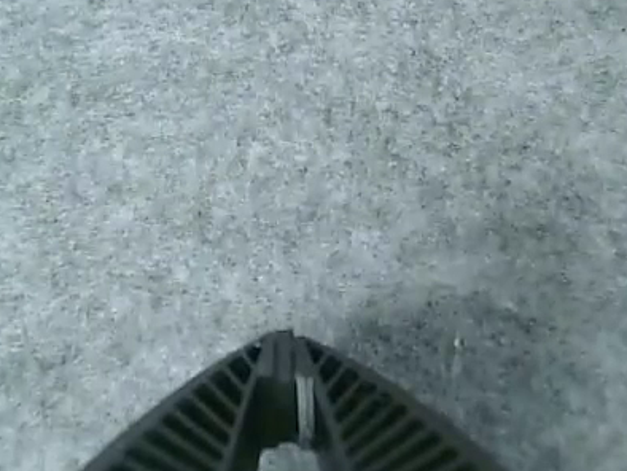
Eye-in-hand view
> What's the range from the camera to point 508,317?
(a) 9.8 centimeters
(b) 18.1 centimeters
(b) 18.1 centimeters
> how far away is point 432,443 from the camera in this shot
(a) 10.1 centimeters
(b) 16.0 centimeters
(a) 10.1 centimeters
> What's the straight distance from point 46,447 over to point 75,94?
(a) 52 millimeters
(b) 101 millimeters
(b) 101 millimeters
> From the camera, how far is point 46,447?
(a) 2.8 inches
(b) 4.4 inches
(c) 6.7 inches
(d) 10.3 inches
(c) 6.7 inches
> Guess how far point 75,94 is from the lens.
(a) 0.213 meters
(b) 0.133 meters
(a) 0.213 meters
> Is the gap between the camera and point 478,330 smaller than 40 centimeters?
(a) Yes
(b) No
(a) Yes
